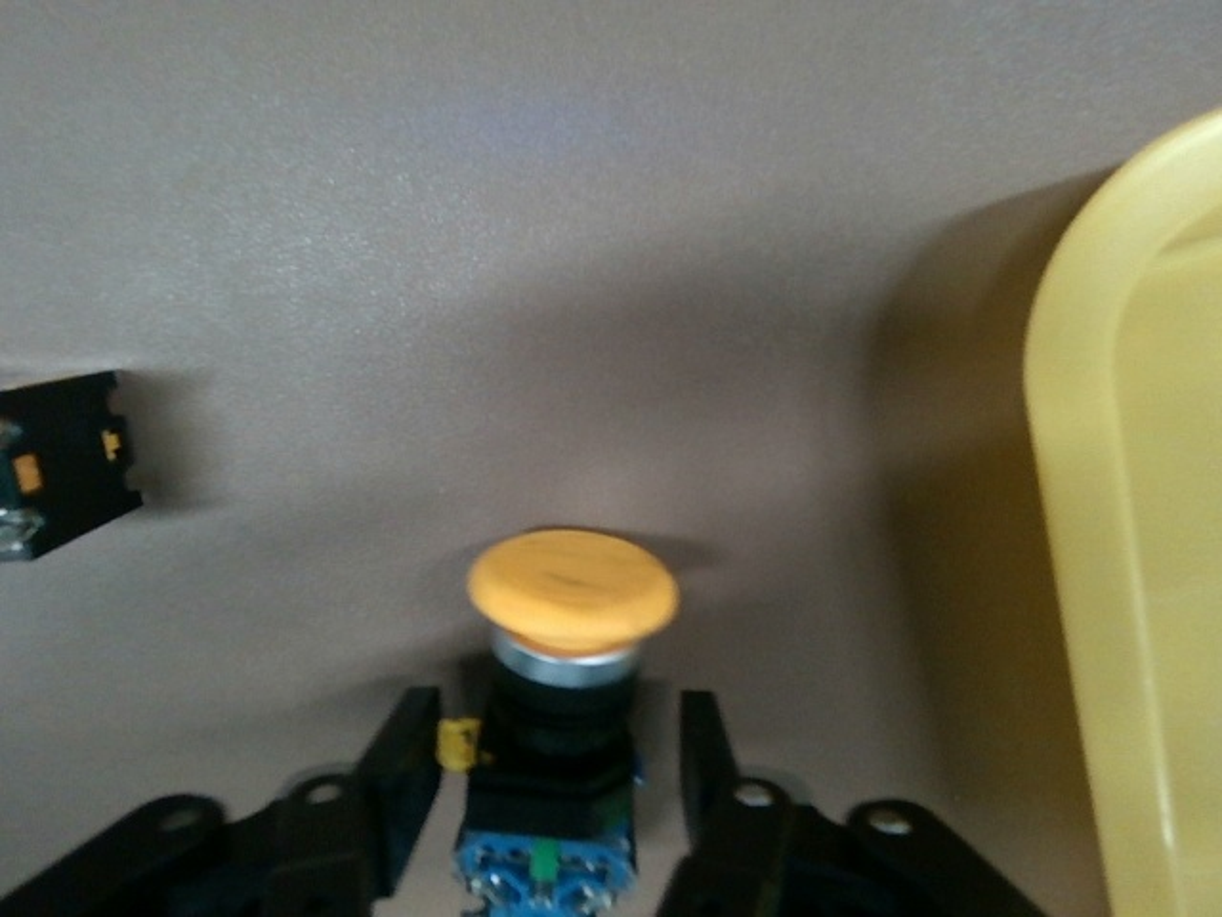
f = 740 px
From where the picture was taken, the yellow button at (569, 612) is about 125 millimetres away.
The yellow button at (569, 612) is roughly 38 millimetres across.
